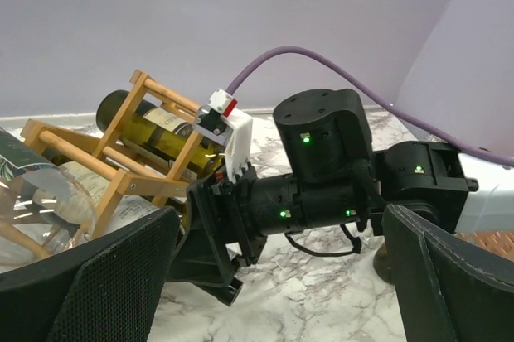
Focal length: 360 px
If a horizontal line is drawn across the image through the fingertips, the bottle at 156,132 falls above it.
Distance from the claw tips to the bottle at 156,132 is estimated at 40.7 cm.
